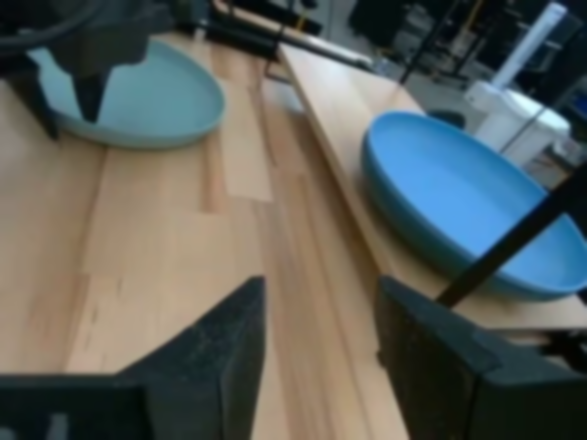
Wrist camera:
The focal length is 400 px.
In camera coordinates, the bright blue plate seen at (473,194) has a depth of 36.9 centimeters.
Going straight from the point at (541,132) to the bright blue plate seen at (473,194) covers 239.6 centimeters.
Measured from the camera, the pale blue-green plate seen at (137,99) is 36.4 centimeters away.
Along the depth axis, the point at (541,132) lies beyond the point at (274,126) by 189.3 centimeters.
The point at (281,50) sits 48.4 centimeters from the camera.
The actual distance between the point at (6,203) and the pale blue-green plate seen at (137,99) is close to 16.8 centimeters.
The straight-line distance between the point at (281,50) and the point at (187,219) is 29.3 centimeters.
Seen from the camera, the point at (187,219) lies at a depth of 28.6 centimeters.
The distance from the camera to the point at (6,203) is 23.4 centimeters.
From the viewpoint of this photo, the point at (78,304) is 20.9 centimeters away.
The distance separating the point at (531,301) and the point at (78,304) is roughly 27.9 centimeters.
